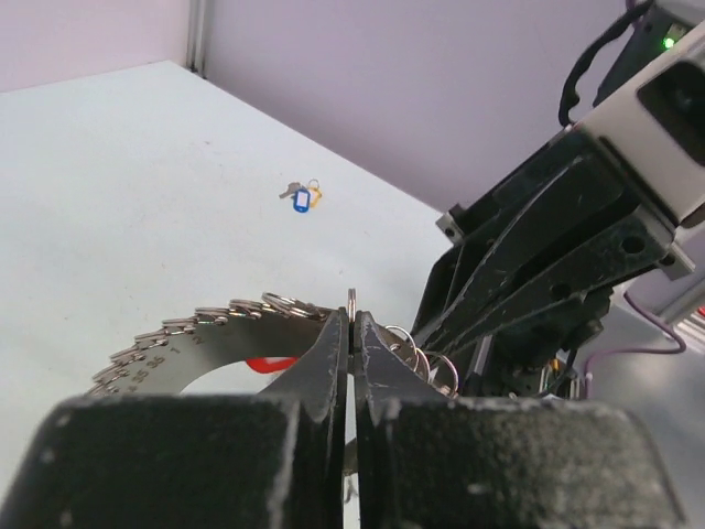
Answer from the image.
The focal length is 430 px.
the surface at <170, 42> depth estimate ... 83 centimeters
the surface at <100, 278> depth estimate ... 44 centimeters
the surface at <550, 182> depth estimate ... 18 centimeters
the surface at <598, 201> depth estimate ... 17 centimeters
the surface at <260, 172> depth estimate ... 67 centimeters
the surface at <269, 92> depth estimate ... 88 centimeters
